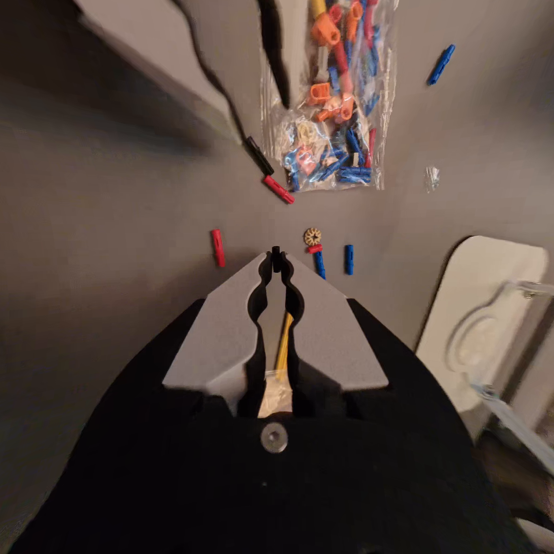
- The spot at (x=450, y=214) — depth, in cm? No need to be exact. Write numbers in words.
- twenty-one centimetres
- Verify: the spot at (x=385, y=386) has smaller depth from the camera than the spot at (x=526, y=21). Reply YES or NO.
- YES
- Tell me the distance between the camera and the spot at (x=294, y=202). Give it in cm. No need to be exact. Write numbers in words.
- sixteen centimetres
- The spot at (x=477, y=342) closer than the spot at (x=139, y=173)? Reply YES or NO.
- NO
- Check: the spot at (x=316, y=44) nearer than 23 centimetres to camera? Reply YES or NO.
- YES
